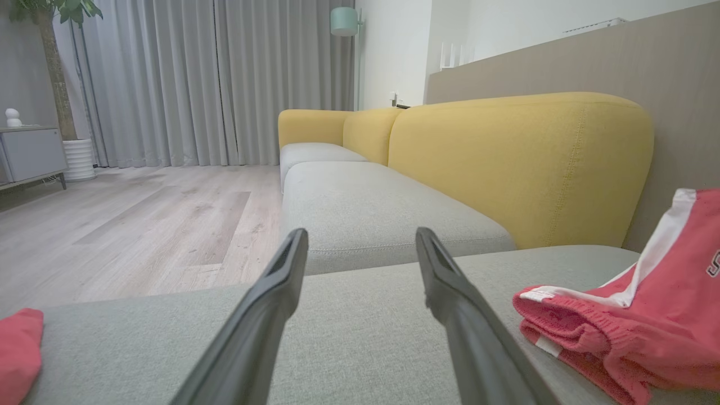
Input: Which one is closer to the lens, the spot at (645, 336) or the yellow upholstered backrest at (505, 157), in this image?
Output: the spot at (645, 336)
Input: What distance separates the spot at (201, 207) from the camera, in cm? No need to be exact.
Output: 179cm
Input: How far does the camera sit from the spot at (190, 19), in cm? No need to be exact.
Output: 281cm
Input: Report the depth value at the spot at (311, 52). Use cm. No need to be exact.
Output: 324cm
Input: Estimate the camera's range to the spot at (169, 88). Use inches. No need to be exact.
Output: 115in
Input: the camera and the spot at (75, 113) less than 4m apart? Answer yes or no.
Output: yes
